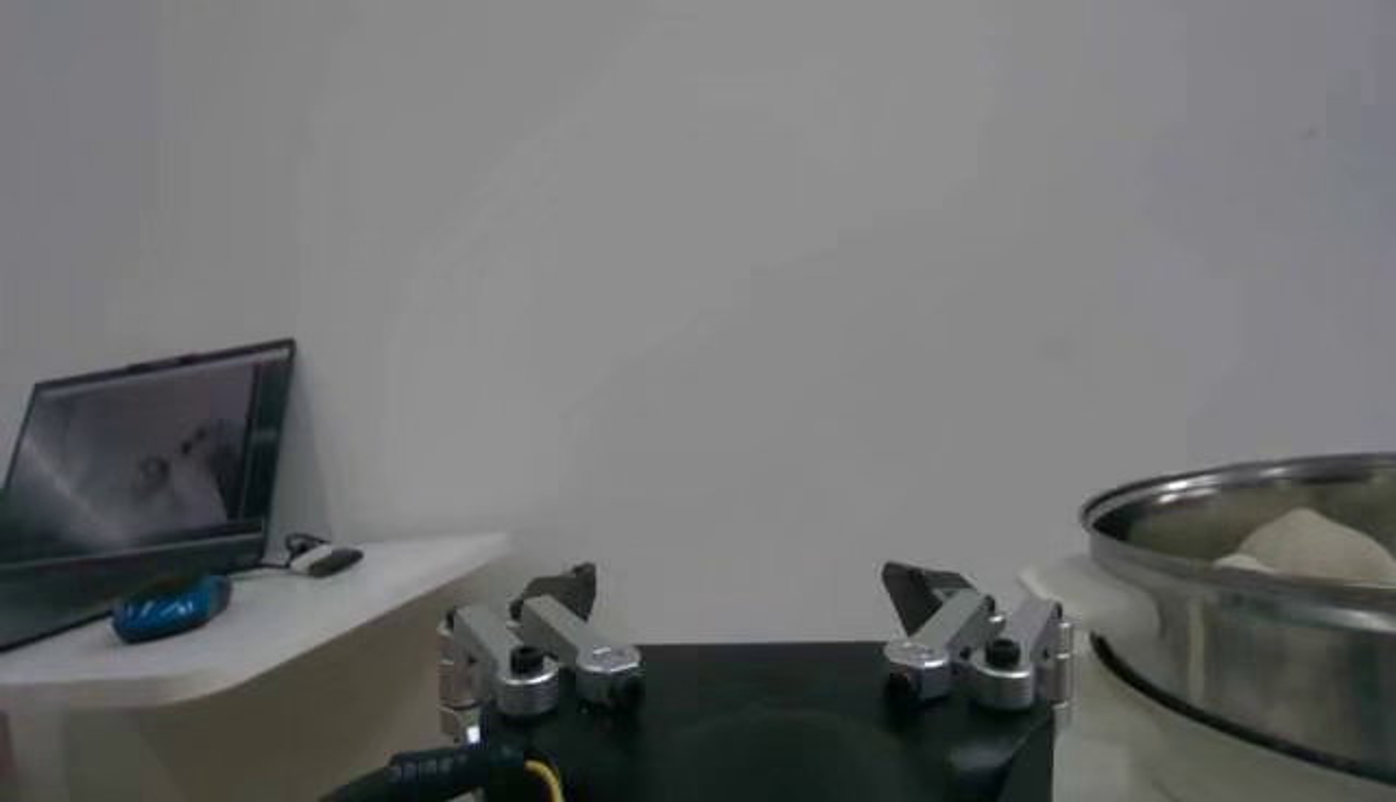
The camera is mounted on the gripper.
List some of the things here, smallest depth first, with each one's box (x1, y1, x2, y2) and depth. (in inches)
metal steamer pot: [1073, 453, 1396, 785]; 10.5 in
blue computer mouse: [111, 575, 231, 643]; 17.9 in
black laptop: [0, 340, 294, 649]; 29.8 in

